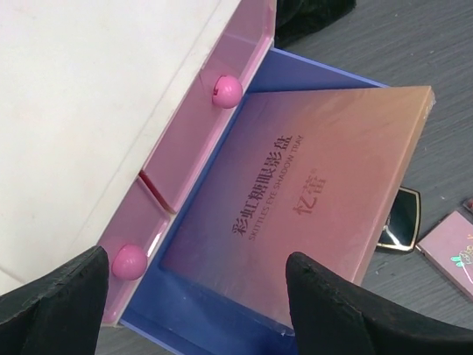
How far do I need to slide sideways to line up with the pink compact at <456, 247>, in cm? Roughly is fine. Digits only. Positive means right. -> 25
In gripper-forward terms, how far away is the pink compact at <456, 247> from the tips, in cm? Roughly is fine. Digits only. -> 12
